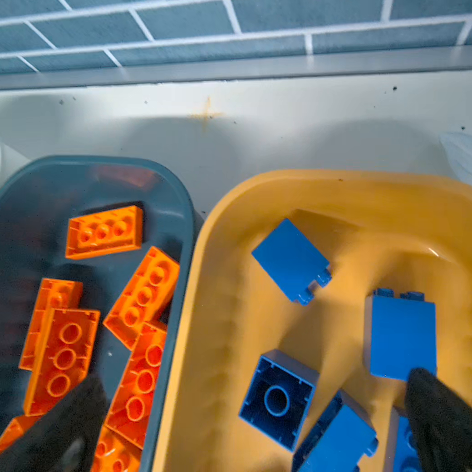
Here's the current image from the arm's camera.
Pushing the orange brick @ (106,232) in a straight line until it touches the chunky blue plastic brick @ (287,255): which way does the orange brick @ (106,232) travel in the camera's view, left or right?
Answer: right
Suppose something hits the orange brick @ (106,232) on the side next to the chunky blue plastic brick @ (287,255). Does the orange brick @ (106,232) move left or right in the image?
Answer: left
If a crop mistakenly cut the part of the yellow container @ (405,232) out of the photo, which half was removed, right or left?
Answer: right
